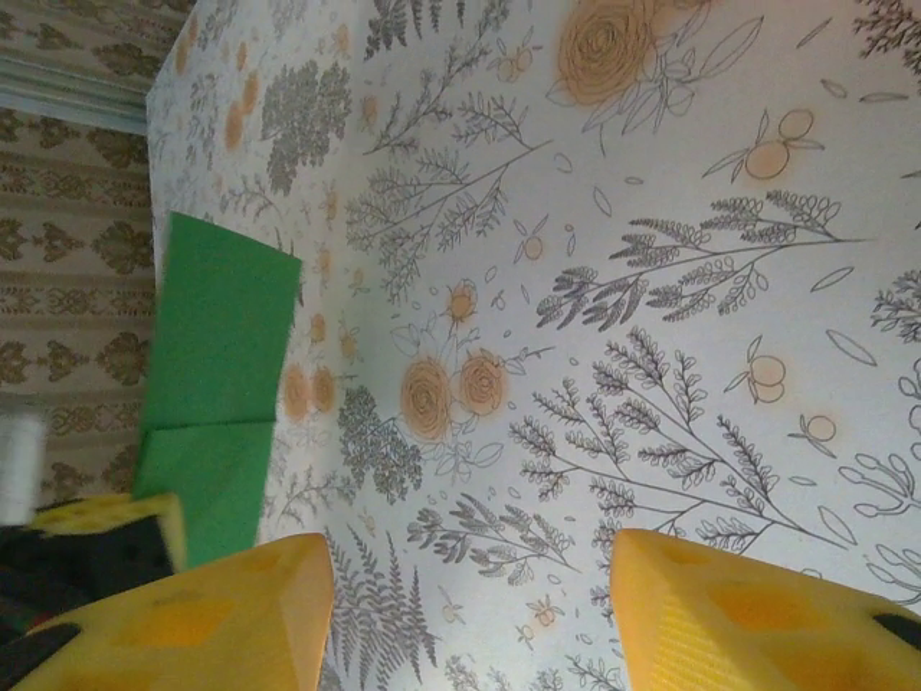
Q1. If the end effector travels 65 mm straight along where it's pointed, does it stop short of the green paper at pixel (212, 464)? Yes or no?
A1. Yes

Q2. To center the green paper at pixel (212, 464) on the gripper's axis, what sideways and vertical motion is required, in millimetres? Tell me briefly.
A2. Shift 125 mm to the left and 98 mm down.

